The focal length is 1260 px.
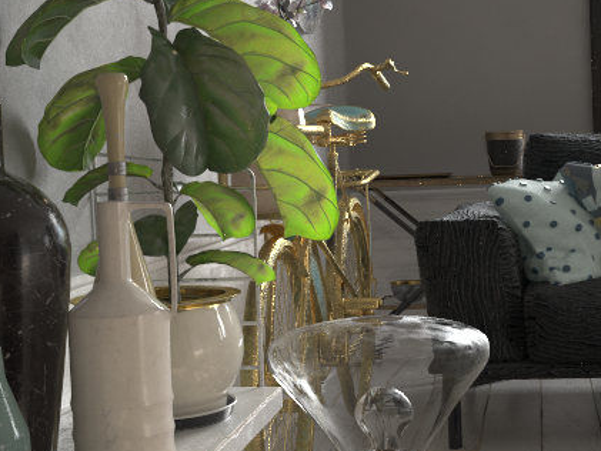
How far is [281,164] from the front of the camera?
192 cm

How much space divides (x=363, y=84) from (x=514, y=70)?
58cm

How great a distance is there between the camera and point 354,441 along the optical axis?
237 cm

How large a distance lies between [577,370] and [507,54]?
1.93 metres

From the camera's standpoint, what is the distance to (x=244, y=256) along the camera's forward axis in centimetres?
189

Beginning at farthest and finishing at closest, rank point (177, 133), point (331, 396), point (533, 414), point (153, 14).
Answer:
point (533, 414)
point (153, 14)
point (331, 396)
point (177, 133)

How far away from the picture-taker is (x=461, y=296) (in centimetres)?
315

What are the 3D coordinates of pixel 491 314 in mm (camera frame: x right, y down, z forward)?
(480, 223, 3140)

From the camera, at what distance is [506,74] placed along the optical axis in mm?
4723

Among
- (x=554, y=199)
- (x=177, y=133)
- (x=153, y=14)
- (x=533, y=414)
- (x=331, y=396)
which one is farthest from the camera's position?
(x=533, y=414)

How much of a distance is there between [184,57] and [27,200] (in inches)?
17.0

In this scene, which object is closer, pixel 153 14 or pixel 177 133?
pixel 177 133

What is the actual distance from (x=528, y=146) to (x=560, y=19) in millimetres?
1150

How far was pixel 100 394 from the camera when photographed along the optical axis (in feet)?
4.66

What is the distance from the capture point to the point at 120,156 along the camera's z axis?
1.58m

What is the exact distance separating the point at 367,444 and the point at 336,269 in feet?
2.85

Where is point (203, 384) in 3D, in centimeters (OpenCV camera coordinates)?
(-13, 22, 176)

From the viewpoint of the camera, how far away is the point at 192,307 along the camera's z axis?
1760 millimetres

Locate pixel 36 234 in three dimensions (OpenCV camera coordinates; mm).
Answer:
(-289, 10, 1413)

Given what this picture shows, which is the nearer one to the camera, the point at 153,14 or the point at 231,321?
the point at 231,321

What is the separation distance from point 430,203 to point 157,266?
99.6 inches

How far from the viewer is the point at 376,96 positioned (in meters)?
4.82

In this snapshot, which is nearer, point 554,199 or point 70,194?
point 70,194
